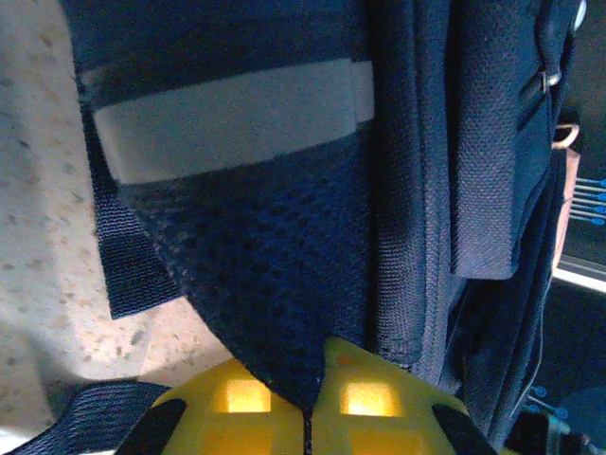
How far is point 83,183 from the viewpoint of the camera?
0.101 metres

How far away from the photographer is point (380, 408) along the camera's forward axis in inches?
2.79

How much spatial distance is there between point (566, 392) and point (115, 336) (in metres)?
0.825

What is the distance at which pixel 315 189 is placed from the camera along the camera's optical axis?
0.242ft

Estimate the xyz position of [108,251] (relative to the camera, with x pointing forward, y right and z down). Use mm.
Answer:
(110, -59, 7)

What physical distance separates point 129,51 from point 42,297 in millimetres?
79

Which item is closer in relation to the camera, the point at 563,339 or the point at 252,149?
the point at 252,149

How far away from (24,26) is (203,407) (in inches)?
3.62

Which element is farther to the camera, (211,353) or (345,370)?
(211,353)

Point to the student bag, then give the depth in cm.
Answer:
(284, 246), 7.0 cm

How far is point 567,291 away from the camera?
0.746 metres

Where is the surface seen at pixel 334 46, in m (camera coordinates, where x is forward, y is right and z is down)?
(0.072, 0.006, -0.035)

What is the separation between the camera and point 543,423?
30.6cm

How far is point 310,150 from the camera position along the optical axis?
7.1 cm

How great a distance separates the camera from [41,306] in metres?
0.101

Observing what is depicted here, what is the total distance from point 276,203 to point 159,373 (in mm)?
104

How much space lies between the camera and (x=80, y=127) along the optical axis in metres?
0.097

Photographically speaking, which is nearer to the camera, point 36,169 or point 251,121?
point 251,121
